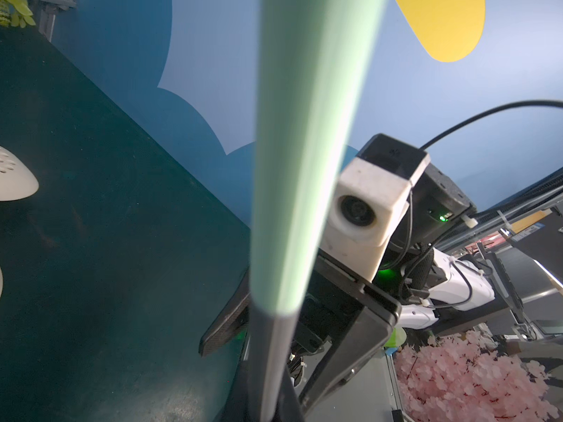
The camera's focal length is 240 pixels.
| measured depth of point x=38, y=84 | 392 mm. |
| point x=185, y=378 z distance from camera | 312 mm. |
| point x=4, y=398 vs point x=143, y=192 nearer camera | Point x=4, y=398. |
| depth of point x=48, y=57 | 439 mm. |
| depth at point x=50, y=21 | 480 mm. |
